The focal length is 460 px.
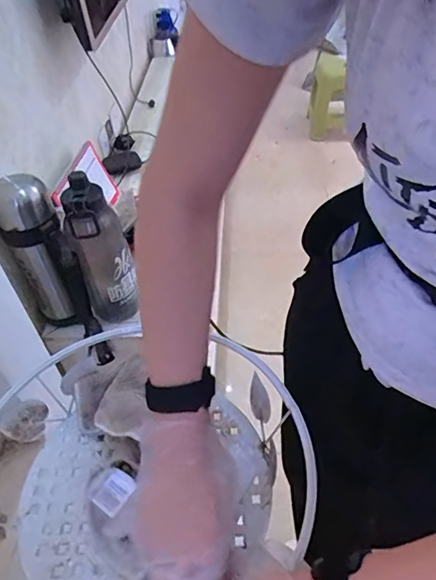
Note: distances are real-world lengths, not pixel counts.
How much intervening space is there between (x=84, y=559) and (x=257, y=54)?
1.458 feet

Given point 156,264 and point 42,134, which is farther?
point 42,134

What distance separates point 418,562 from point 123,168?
151.6cm

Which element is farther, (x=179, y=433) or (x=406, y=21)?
(x=179, y=433)

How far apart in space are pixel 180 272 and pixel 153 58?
6.555ft

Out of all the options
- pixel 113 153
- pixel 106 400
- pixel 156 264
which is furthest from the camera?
pixel 113 153

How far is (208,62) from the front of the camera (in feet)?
1.00

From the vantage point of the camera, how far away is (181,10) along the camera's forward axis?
7.931ft

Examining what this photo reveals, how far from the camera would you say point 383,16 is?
198mm

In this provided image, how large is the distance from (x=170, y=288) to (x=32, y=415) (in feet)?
0.89

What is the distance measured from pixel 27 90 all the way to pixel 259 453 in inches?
36.65

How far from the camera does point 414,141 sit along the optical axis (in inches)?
8.04

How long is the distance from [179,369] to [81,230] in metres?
0.51

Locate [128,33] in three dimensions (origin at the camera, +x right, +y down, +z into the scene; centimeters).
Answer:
(-34.2, -98.3, 178.0)

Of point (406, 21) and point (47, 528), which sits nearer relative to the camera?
point (406, 21)

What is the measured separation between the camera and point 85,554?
0.44m

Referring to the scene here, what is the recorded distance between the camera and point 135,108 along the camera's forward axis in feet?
5.88

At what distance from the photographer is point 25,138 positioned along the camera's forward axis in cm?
107.4

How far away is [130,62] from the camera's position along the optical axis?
177.4 cm

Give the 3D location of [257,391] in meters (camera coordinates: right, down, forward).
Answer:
(0.043, 0.112, 0.508)

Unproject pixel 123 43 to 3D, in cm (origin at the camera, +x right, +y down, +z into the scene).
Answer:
(-34.6, -90.8, 170.8)

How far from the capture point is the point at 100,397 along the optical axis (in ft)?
1.77

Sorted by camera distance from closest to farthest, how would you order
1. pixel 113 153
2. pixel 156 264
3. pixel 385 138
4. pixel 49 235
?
pixel 385 138 → pixel 156 264 → pixel 49 235 → pixel 113 153
